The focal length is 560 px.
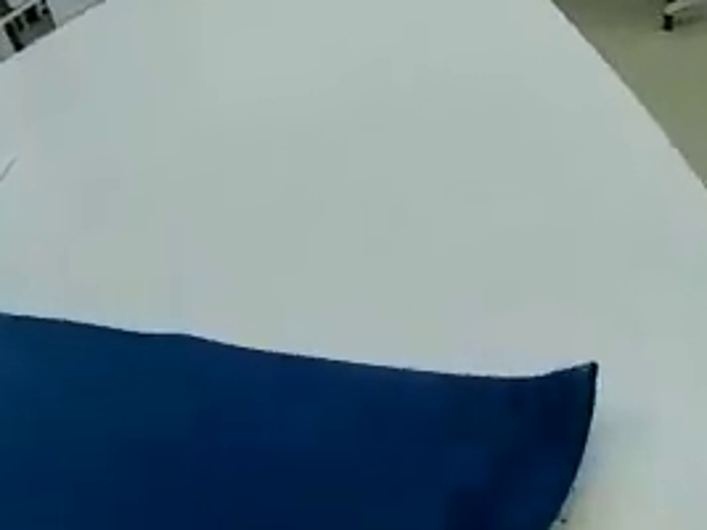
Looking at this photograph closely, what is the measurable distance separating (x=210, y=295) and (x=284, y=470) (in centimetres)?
9.7

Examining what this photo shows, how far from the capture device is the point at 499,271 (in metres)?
0.196

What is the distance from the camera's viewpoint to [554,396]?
0.147 m

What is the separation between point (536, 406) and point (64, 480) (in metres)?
0.170

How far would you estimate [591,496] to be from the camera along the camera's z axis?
0.133 m

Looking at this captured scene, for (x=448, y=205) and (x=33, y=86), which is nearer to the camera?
(x=448, y=205)

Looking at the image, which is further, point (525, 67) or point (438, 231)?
point (525, 67)

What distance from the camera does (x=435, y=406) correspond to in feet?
0.520

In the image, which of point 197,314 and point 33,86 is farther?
point 33,86

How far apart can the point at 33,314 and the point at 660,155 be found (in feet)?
1.061

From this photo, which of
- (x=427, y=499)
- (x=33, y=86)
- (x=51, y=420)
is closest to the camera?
(x=427, y=499)

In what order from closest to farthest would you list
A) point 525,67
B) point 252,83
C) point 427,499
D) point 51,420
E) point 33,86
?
point 427,499
point 51,420
point 525,67
point 252,83
point 33,86

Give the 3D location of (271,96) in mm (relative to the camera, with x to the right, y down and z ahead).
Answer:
(-55, -107, 345)

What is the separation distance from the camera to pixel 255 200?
27.0 cm

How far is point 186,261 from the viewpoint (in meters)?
0.255

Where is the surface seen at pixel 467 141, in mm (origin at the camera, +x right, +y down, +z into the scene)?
(51, -58, 254)

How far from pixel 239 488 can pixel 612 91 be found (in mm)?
247

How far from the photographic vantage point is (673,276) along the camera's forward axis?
0.171m

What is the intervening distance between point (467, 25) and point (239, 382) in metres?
0.279

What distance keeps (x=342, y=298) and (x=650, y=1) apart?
7.799 feet

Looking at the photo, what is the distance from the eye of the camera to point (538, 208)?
212 millimetres

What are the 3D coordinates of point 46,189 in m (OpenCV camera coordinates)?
(-0.234, -0.060, 0.375)

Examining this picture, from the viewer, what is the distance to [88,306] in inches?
10.20
